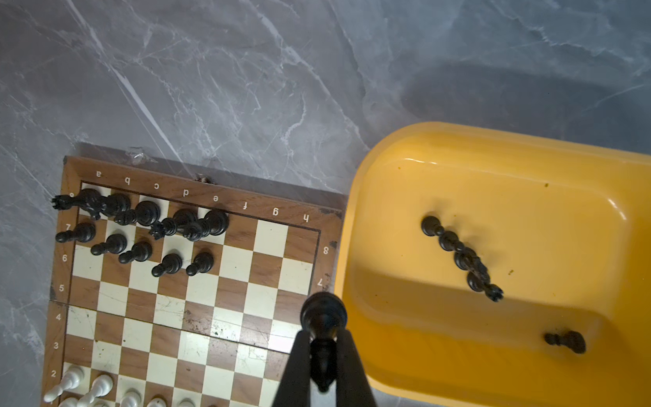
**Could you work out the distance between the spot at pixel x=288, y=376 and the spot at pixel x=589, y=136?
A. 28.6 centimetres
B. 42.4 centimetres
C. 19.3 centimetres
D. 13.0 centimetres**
A

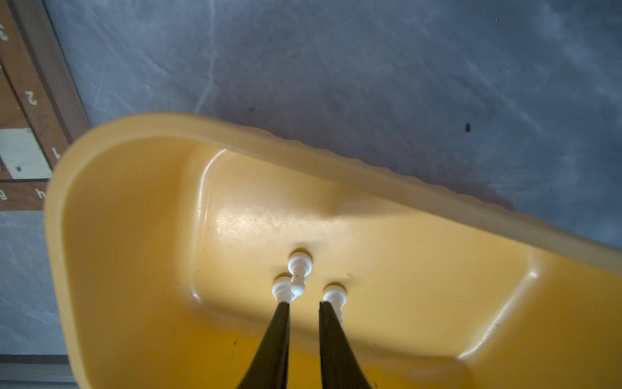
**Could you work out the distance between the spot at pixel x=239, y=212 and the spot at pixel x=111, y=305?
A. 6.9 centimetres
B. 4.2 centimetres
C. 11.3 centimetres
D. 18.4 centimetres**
A

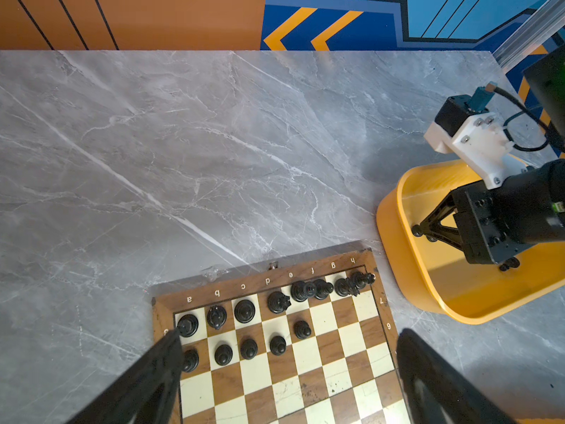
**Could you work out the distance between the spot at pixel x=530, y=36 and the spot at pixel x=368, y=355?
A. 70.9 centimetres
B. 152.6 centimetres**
A

